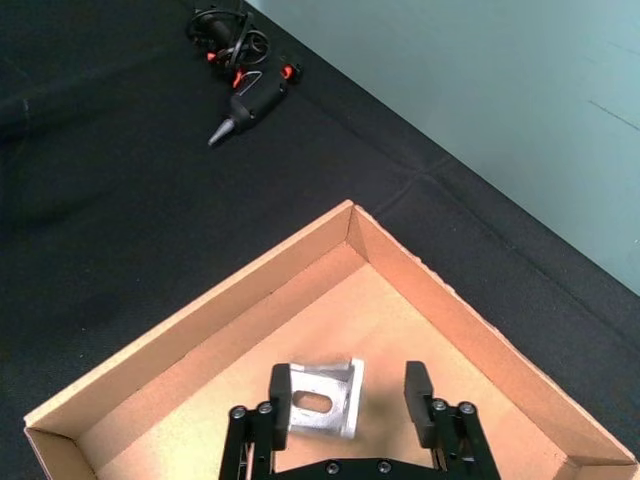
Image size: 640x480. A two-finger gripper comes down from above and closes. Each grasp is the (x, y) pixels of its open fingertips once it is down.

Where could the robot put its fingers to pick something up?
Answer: [[316, 478], [368, 346]]

